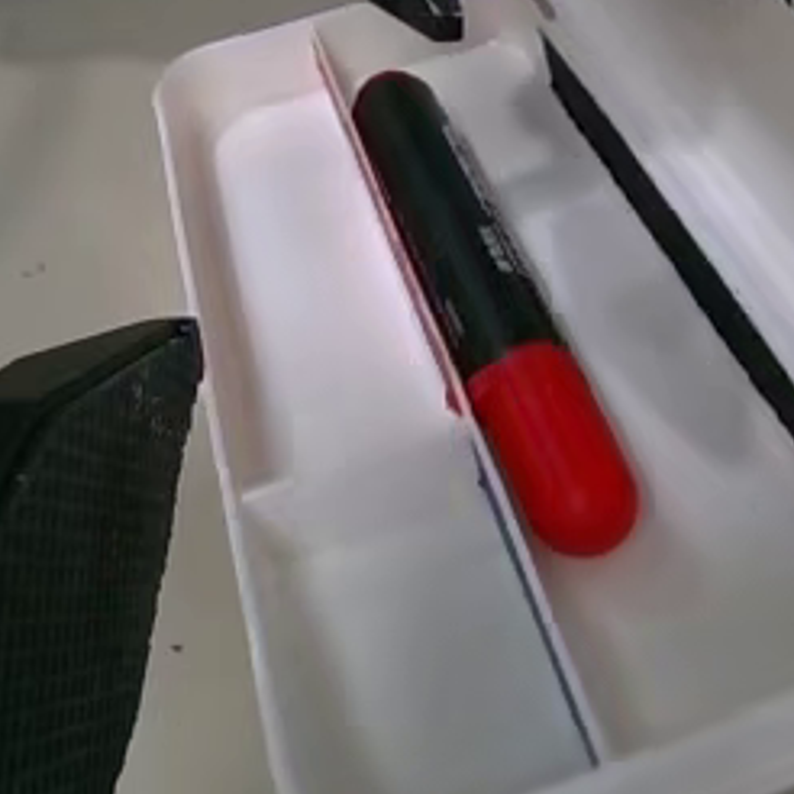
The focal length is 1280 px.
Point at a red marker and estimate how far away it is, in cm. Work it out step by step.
Position in the image: (488, 314)
Edges: (440, 341), (541, 290)
Size in pixels = sqrt((541 - 440)^2 + (341 - 290)^2) = 113 px
True size ≈ 2.0 cm
Depth = focal length * true size / size in pixels = 1280 * 2.0 / 113 = 22.7 cm
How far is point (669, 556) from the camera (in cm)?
20.1
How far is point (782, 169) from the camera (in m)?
0.21
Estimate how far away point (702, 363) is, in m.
0.23
